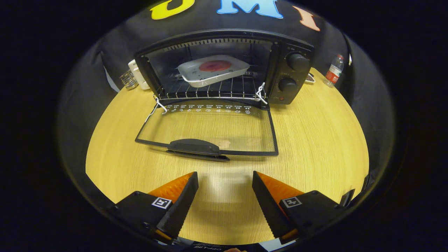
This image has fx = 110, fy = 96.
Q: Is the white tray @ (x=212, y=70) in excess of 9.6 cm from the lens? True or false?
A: True
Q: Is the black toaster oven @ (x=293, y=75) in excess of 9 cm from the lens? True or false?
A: True
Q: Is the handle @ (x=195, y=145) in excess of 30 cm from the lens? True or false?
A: False
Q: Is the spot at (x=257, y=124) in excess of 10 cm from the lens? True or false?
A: True
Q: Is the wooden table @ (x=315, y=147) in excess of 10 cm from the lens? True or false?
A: True
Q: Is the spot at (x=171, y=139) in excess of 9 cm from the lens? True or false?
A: True
